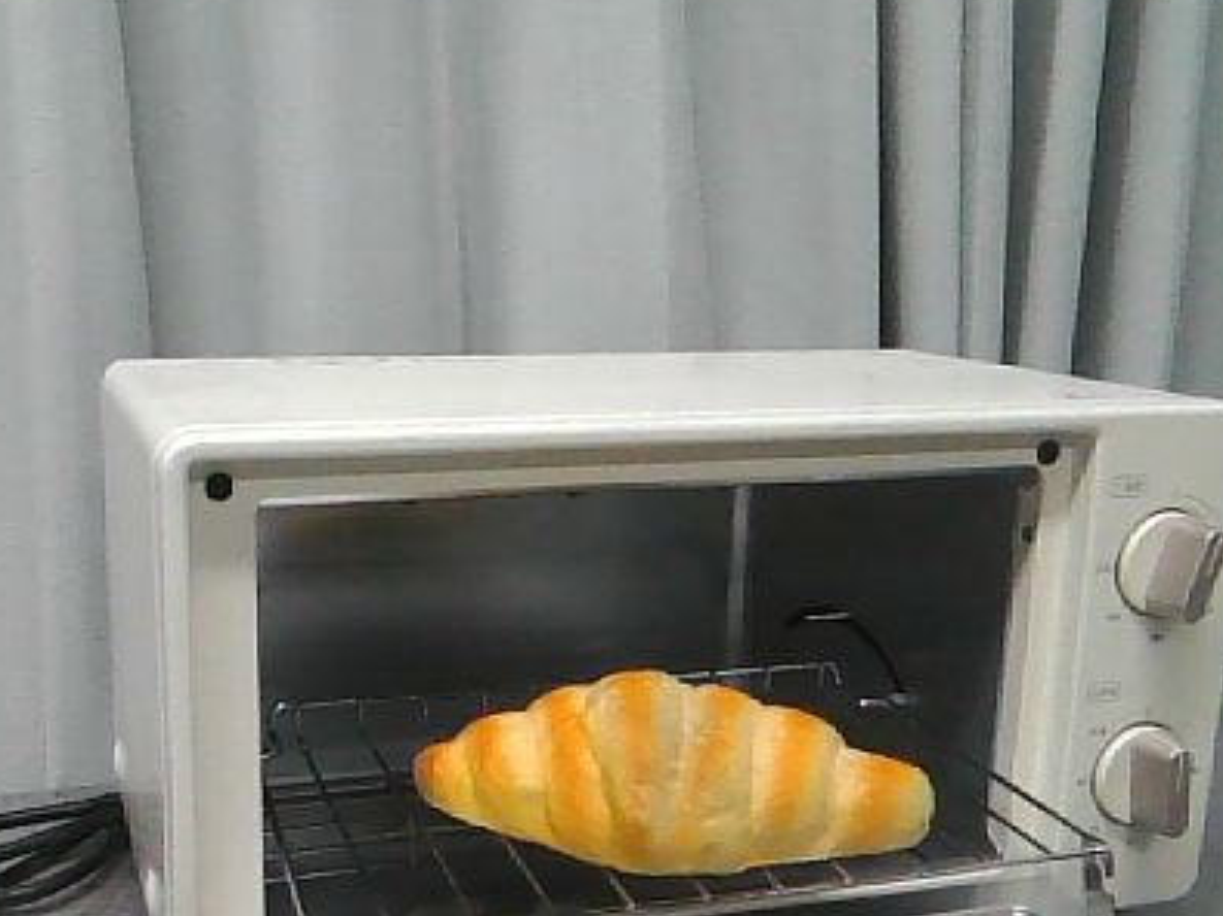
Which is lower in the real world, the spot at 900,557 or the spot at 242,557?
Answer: spot at 900,557
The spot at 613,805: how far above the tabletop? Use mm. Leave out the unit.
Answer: 98
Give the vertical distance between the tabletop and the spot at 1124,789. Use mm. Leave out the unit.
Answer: 71
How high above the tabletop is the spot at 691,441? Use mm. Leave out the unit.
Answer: 198
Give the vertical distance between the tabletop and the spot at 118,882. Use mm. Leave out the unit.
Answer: 0
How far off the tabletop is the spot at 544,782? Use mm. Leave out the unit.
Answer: 100
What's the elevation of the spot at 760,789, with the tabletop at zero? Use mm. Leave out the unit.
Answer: 99
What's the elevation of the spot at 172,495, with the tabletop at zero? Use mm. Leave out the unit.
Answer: 191
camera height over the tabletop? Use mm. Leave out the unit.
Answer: 265
